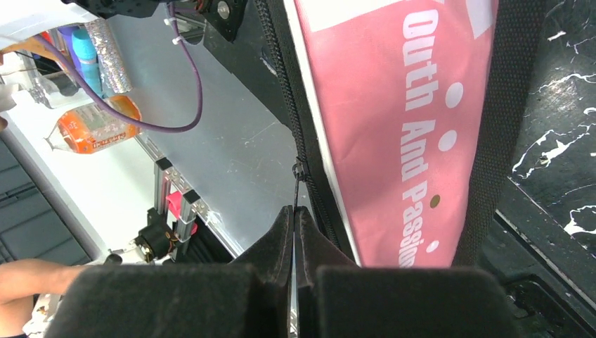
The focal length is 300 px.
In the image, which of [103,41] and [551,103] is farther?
[103,41]

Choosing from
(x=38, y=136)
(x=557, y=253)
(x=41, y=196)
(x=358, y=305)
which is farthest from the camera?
(x=38, y=136)

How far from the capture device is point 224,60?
41.8 centimetres

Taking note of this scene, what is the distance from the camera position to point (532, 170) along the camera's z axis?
0.239 metres

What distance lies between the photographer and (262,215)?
0.558 meters

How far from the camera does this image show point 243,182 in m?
0.544

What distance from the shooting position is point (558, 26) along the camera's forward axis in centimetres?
19.2

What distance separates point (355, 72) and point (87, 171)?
239.4 cm

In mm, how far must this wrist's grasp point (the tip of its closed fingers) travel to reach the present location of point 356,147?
44

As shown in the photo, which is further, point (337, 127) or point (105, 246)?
point (105, 246)

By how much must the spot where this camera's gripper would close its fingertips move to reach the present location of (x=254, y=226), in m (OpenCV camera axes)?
(-0.084, 0.087, 0.449)

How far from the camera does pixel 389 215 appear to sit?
0.533 ft

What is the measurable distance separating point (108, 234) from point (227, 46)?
6.360ft

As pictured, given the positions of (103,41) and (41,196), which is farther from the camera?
(41,196)

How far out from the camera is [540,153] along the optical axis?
230 millimetres

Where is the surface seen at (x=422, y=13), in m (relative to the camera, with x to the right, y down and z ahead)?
(0.050, -0.064, 0.122)

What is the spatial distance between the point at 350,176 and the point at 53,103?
774 mm

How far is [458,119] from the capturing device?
0.164 m

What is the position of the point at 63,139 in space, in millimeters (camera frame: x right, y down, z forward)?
(-483, -67, 618)

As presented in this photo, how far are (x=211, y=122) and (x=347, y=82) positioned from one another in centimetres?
43.7

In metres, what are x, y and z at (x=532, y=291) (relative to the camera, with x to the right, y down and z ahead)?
(0.223, 0.113, 0.286)

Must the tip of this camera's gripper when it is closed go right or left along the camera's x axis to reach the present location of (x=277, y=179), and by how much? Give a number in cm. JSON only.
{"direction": "left", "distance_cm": 3.0}

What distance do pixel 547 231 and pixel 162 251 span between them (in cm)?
92.6

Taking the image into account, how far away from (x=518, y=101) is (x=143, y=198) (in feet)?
7.382

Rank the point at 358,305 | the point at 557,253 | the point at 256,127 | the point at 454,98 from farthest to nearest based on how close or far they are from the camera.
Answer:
1. the point at 256,127
2. the point at 557,253
3. the point at 454,98
4. the point at 358,305

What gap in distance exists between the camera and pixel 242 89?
1.386 feet

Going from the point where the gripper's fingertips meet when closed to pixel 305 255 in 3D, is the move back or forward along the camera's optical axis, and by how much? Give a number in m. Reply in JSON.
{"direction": "back", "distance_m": 0.063}
